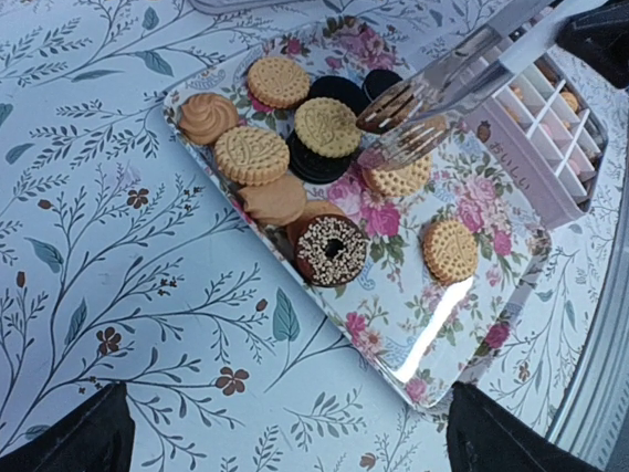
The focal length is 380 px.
The estimated width of the golden cookie at pixel 251,155 is forty-six millimetres.
From where the picture was taken, the flowered tray is about two hundred forty-two millimetres away.
